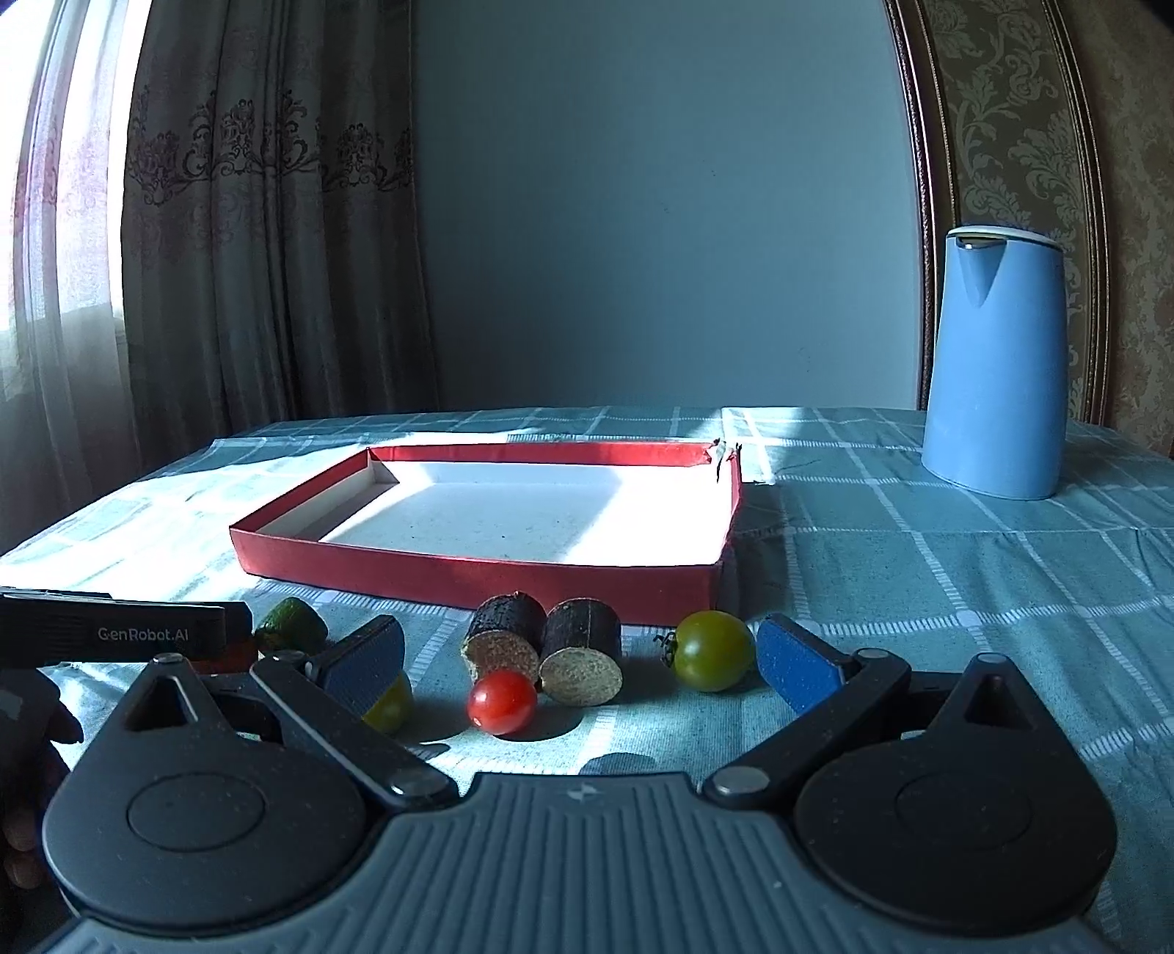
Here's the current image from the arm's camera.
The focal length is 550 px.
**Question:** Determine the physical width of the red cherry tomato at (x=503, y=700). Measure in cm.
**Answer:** I'd estimate 2.5 centimetres.

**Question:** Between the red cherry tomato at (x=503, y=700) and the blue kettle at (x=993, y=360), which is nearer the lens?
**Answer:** Should be the red cherry tomato.

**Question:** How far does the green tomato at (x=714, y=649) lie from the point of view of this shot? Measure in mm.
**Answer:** 206 millimetres, roughly.

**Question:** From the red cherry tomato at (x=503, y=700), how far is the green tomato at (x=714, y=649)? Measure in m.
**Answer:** Close to 0.084 metres.

